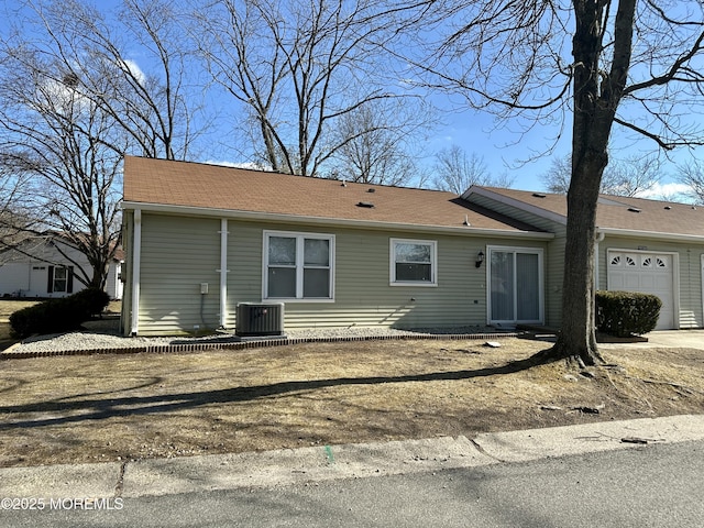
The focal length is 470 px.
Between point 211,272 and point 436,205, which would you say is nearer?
point 211,272

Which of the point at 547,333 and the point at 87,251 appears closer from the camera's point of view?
the point at 547,333

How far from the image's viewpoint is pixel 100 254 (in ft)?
63.2

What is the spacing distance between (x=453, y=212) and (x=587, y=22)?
7.09 metres

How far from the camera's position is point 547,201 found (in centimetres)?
1588

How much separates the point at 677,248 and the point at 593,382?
9666 millimetres

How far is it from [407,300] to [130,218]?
258 inches

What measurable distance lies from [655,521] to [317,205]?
385 inches

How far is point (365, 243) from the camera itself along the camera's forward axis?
11273mm

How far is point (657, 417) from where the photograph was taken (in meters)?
5.14

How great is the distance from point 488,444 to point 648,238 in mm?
11233

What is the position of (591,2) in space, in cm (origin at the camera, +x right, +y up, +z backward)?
(341, 372, -671)

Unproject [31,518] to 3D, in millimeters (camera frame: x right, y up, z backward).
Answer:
(-1840, -1461, -2703)

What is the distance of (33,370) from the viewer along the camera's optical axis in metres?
6.62

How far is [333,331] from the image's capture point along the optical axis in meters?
10.4

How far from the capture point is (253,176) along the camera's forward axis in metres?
13.8

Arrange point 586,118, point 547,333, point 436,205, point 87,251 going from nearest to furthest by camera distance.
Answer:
point 586,118 → point 547,333 → point 436,205 → point 87,251

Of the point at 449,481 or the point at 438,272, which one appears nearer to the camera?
the point at 449,481

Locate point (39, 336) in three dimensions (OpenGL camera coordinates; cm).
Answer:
(-630, -145, -948)

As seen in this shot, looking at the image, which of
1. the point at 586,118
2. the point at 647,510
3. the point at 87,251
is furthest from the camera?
the point at 87,251

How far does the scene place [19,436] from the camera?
156 inches

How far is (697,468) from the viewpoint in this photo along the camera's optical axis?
370 cm

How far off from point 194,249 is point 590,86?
25.2 ft
